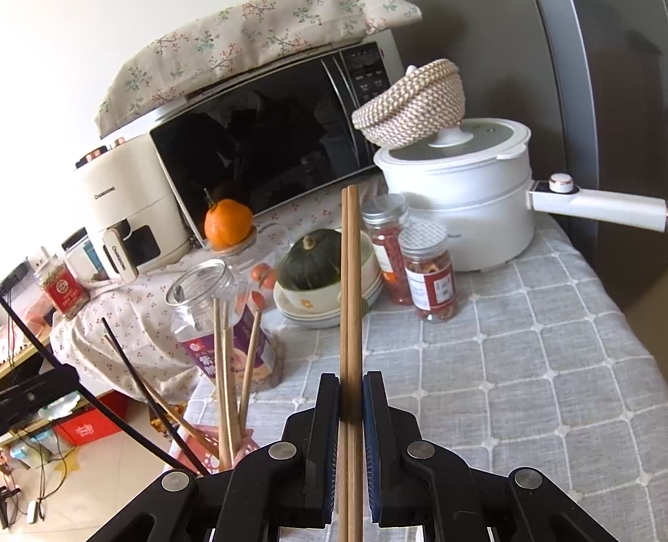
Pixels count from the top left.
**What distance is the point at (575, 308) from the camera at? Use inches. No need to be exact. Spell it out.**
Fourteen inches.

**What distance is the point at (201, 226) from the camera at? Use inches. No need to be exact. Spell it out.**
Twenty-five inches.

**What distance is the point at (266, 455) from the camera at? Use inches. No need to be exact. Spell it out.**
Three inches.

**What distance is the point at (348, 46) from the camera at? Use inches. No need to be exact. Spell it out.**
Twenty-one inches.

